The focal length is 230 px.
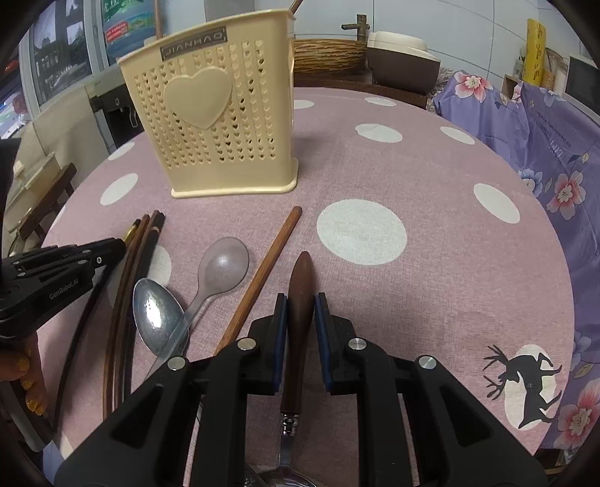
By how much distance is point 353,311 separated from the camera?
13.1cm

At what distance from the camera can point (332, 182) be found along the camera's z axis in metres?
0.21

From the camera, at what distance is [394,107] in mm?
390

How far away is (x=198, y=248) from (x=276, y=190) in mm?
85

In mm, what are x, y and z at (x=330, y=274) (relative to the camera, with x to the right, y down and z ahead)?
(20, 21, 149)

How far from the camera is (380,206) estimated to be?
190 millimetres

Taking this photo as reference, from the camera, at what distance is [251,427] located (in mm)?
88

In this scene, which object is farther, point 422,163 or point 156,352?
point 422,163

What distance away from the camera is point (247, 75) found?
123 mm

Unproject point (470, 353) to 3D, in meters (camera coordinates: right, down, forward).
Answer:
(0.107, 0.070, 0.103)

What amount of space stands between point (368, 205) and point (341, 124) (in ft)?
0.63

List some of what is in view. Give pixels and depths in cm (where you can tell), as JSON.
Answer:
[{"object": "purple floral cloth", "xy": [555, 157]}, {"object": "cream plastic utensil holder", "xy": [218, 120], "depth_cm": 15.1}, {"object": "clear plastic spoon", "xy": [225, 262]}, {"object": "metal spoon", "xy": [158, 315], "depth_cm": 11.5}, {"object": "single wooden chopstick", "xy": [270, 262], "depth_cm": 15.1}]

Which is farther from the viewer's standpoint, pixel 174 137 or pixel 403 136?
pixel 403 136

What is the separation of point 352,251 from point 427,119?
0.38m

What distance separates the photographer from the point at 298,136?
0.29 m

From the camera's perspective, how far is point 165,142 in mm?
164

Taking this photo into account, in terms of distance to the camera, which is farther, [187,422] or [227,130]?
[227,130]

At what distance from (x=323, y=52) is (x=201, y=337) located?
2.621 ft
